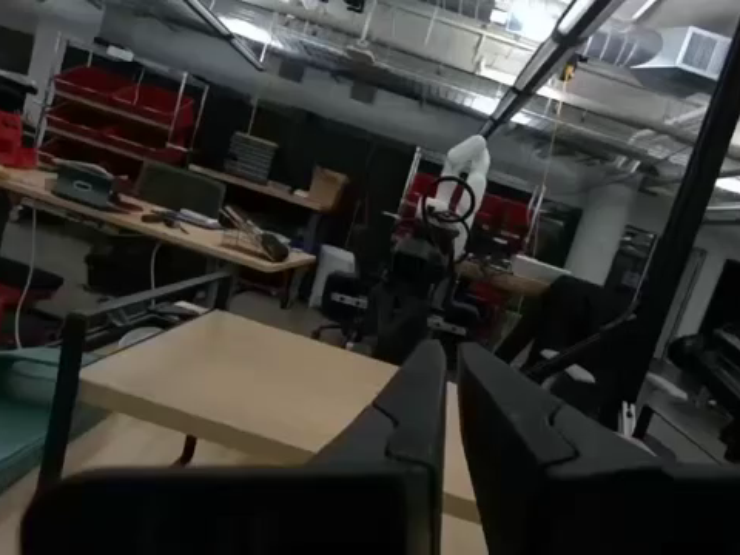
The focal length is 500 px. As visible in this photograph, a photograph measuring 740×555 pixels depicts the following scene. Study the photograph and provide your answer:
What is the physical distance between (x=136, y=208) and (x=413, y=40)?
9.334 ft

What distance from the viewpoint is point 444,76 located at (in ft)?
14.962

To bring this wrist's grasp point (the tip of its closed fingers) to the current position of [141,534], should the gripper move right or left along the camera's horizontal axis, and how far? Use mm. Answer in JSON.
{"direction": "left", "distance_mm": 35}

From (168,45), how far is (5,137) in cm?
260.9

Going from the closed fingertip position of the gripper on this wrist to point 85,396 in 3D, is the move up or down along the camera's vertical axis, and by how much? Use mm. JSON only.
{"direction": "down", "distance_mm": 42}

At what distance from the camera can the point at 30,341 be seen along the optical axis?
2469mm

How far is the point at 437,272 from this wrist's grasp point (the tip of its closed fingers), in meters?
0.558

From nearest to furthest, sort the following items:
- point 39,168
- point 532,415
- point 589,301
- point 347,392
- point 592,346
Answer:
point 532,415
point 347,392
point 592,346
point 589,301
point 39,168

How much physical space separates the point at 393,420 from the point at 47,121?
483.1 centimetres

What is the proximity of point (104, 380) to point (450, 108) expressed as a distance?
478.0 centimetres

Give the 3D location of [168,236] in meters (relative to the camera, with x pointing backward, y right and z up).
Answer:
(-2.091, -0.815, 0.166)

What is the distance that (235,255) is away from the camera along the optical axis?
81.43 inches

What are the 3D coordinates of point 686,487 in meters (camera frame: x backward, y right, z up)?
(-0.033, 0.022, -0.015)

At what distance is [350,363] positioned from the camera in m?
0.420

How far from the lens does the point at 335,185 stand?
4.339 metres

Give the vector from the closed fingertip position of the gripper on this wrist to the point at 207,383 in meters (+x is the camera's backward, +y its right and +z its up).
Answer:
(-0.197, -0.115, -0.043)

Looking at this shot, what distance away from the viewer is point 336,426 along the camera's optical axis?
298 millimetres

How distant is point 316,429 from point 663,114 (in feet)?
15.791

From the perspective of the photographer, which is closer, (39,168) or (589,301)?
(589,301)

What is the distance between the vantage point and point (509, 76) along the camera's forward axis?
13.266 feet

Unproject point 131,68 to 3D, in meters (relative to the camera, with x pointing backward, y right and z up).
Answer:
(-4.345, -2.001, 1.763)

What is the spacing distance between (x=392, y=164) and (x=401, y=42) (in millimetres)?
1025

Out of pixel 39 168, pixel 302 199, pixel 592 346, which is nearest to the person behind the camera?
pixel 592 346

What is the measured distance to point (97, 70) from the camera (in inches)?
169.85

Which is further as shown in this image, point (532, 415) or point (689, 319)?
point (689, 319)

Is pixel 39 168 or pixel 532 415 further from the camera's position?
pixel 39 168

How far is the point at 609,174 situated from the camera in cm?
462.7
